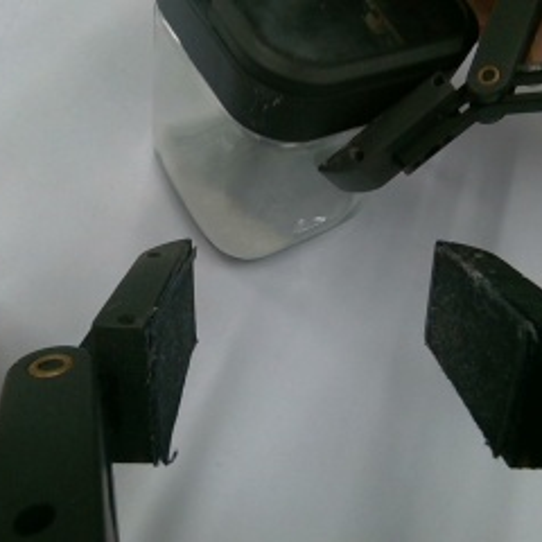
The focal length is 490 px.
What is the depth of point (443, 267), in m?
0.098
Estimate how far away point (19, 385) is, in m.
0.066
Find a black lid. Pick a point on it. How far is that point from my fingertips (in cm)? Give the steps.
Where the fingertips would meet: at (308, 299), depth ≈ 11.2 cm
Black lid: at (306, 62), depth ≈ 11.8 cm
Ahead = object depth - fingertip depth = 11.8 - 11.2 = 0.6 cm
Right of the fingertips ≈ 0.0 cm
Down from the fingertips ≈ -5.7 cm
Total distance = sqrt(ahead^2 + right^2 + down^2) = sqrt(0.6^2 + 0.0^2 + (-5.7)^2) = 5.7 cm
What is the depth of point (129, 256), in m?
0.175
